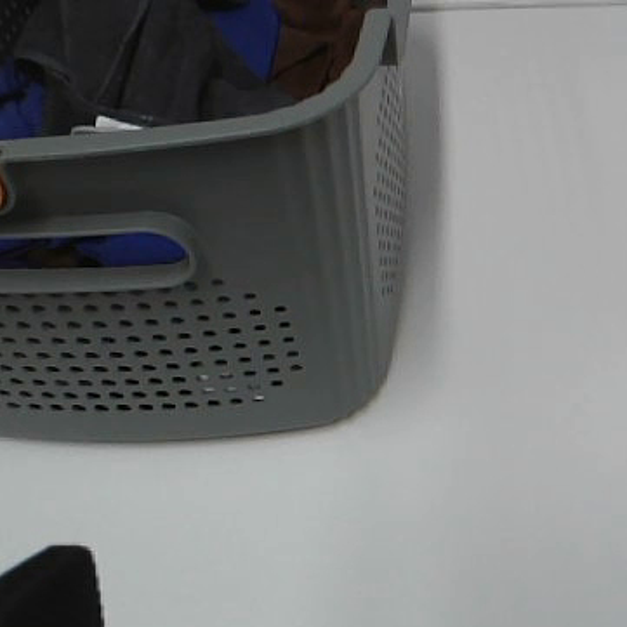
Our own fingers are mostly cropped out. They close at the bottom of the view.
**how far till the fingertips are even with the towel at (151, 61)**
406 mm

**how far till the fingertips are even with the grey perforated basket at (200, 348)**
243 mm

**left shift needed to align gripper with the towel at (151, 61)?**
Yes

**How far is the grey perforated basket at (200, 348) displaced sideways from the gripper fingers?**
Left: 98 mm

